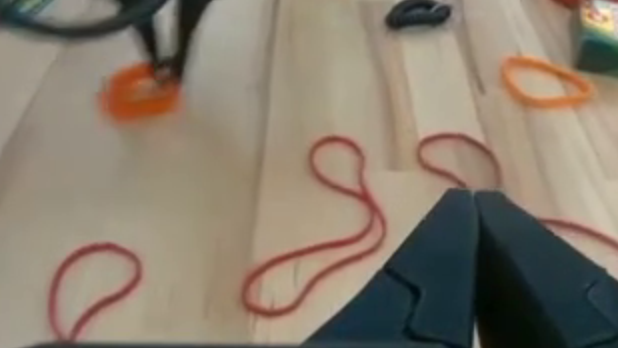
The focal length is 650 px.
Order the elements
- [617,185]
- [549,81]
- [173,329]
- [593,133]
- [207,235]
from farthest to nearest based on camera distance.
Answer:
1. [549,81]
2. [593,133]
3. [617,185]
4. [207,235]
5. [173,329]

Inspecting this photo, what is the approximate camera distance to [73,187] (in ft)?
1.188

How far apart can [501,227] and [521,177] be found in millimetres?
303

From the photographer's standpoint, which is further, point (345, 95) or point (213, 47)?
point (213, 47)

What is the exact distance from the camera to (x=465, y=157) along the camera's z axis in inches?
15.09

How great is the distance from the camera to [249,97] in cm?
42.1

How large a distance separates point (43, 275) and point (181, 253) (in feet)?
0.195

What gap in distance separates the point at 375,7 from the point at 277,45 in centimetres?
9.9

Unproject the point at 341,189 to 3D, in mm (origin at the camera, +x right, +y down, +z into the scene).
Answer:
(19, 8, 364)

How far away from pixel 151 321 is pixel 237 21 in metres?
0.257

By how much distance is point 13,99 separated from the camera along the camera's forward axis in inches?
16.33

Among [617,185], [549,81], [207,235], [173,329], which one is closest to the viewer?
[173,329]

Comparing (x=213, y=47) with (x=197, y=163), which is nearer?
(x=197, y=163)

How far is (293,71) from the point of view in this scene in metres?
0.444

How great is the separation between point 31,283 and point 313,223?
12.9 centimetres

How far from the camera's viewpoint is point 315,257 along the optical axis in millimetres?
329

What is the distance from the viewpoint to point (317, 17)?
49.7 cm

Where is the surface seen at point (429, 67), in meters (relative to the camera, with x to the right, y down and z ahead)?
(0.086, -0.076, 0.452)

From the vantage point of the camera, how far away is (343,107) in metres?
0.416

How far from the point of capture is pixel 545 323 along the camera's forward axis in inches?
2.49

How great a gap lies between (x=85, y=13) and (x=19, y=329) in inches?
10.32

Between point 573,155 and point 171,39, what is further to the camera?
point 171,39

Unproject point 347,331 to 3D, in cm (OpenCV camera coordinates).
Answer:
(0.4, 1.5, 6.3)
